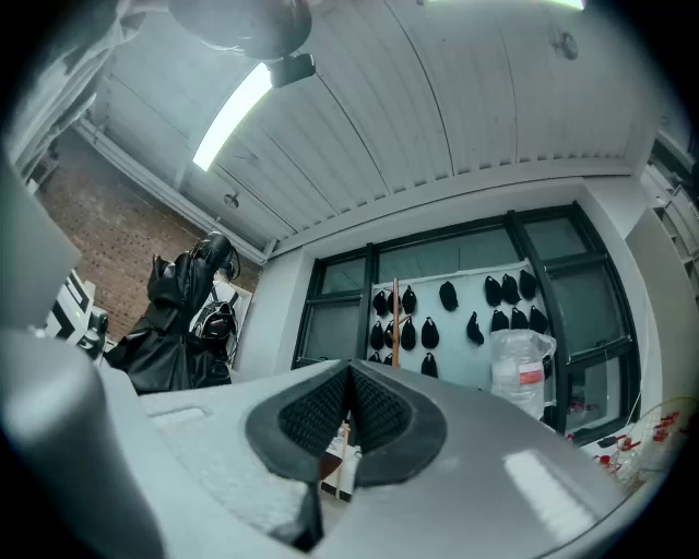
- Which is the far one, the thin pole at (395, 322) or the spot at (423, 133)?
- the spot at (423, 133)
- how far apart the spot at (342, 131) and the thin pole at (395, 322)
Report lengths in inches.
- 65 in
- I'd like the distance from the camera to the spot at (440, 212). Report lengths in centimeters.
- 151 cm
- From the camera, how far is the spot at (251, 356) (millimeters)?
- 1996 mm
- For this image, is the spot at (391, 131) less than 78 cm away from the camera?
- no
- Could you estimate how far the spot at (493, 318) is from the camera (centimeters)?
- 107 cm
